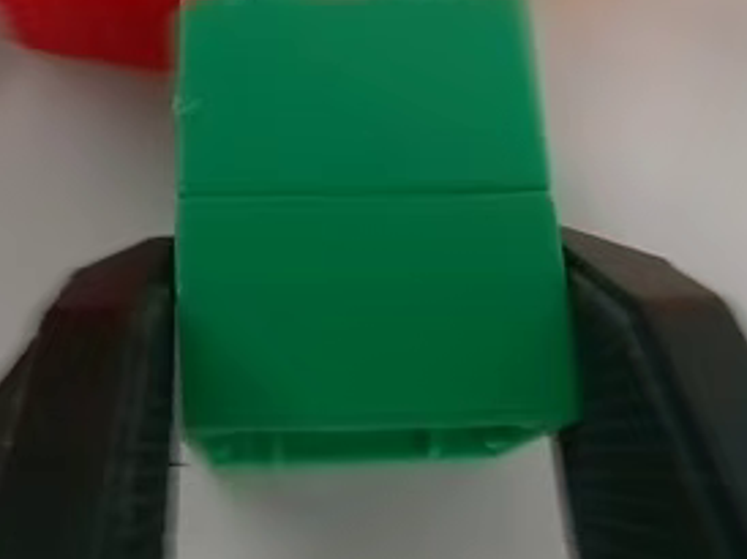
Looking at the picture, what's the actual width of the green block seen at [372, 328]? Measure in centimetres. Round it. 2 centimetres
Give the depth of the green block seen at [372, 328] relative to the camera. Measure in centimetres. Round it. 9 centimetres
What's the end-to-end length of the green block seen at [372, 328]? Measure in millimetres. 31 millimetres
